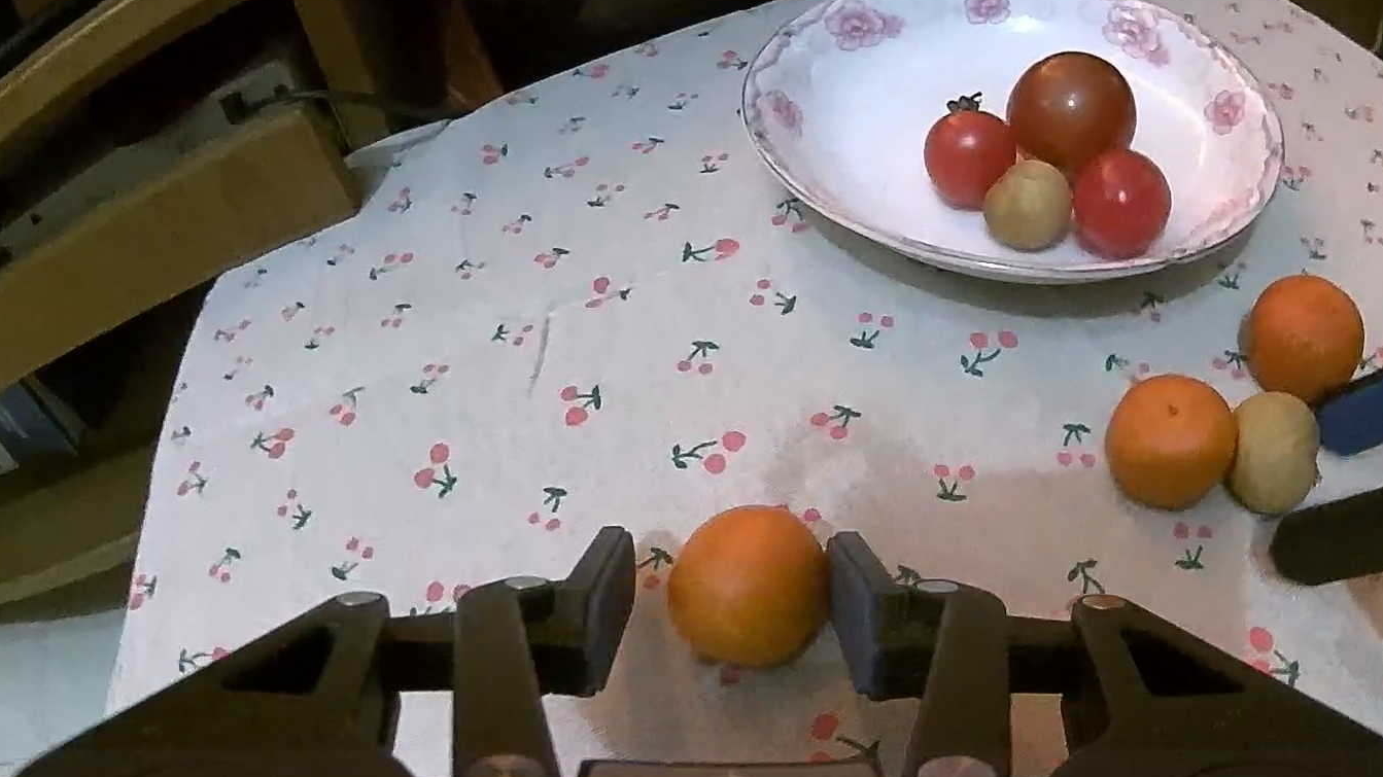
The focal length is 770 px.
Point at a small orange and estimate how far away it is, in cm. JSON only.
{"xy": [748, 587], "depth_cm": 13.8}
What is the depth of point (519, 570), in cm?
17.7
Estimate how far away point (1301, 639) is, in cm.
12.9
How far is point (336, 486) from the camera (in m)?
0.201
